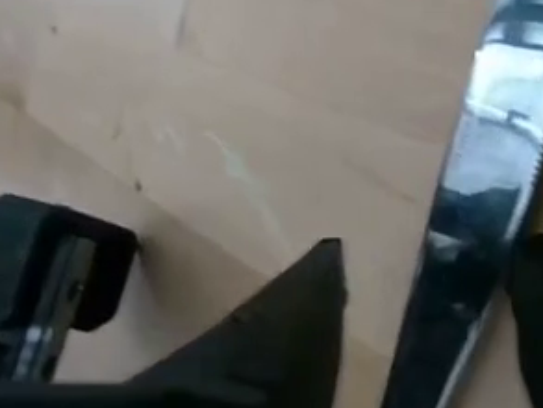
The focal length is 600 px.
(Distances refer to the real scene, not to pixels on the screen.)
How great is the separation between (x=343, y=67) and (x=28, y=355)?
0.383ft

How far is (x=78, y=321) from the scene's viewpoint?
7.30 inches

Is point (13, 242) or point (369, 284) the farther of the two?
point (13, 242)

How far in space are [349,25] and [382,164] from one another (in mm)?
30

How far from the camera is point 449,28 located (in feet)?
0.34

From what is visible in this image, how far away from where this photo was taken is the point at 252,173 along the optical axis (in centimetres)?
14.5

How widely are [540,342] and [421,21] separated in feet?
0.20

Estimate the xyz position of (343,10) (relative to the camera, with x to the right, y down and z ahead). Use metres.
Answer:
(0.015, -0.040, 0.120)

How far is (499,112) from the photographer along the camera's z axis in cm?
9.4

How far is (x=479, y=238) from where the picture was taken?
0.322ft

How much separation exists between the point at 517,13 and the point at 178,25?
0.10 metres

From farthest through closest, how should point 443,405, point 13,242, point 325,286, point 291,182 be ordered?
1. point 13,242
2. point 291,182
3. point 443,405
4. point 325,286

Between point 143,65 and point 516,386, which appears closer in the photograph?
point 516,386

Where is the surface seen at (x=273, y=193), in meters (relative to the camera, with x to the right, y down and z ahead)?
(0.001, -0.003, 0.140)

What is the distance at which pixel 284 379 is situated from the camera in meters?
0.06

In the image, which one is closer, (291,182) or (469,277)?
(469,277)

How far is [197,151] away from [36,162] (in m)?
0.10

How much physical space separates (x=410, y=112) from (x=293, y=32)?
3.6cm

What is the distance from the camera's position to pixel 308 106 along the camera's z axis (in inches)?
5.13

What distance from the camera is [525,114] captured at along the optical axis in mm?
91

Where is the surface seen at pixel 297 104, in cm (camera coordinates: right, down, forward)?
(0.6, -2.2, 13.3)

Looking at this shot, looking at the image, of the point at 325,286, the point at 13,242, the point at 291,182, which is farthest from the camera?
the point at 13,242

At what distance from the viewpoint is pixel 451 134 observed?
0.10 metres
